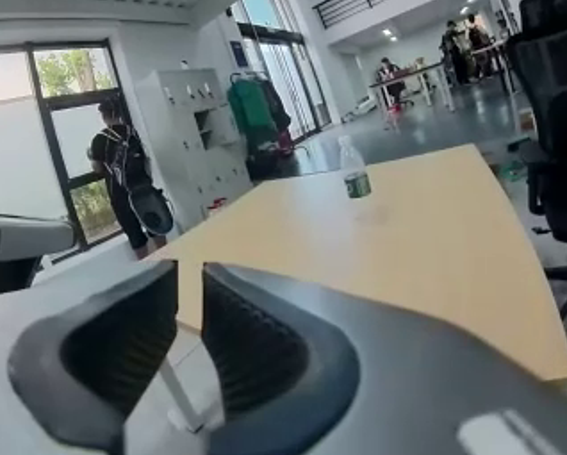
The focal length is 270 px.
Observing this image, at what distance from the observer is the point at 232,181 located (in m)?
2.747

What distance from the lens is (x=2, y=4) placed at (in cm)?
85.2

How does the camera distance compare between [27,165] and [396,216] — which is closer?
[396,216]

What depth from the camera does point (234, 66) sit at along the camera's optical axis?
336.8 centimetres

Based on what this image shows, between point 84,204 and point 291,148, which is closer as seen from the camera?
point 84,204

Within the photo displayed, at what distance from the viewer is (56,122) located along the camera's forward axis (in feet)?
5.729

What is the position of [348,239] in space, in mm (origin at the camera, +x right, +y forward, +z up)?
(157, 704, -32)

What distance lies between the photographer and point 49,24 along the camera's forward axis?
4.251 ft

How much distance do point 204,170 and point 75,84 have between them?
63.68 inches

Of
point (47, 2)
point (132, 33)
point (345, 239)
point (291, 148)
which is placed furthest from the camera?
point (291, 148)

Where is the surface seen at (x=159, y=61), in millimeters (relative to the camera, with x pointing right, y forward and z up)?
(-1296, 2353, 1793)

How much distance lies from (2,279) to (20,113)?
8.636ft

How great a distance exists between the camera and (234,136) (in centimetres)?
258.5

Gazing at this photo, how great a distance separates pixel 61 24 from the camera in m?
1.388

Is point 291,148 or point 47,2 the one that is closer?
point 47,2

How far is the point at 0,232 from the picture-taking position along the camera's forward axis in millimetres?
133

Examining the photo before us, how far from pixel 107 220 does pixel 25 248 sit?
2634 millimetres

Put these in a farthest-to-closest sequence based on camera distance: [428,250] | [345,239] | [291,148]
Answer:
[291,148] > [345,239] > [428,250]

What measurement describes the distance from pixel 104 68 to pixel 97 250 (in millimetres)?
1943

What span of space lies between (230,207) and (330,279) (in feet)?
2.266

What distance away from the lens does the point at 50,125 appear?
1.701 meters

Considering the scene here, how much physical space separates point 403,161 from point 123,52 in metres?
2.668

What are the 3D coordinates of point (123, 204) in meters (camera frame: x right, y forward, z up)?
(-1.205, 1.854, 0.121)
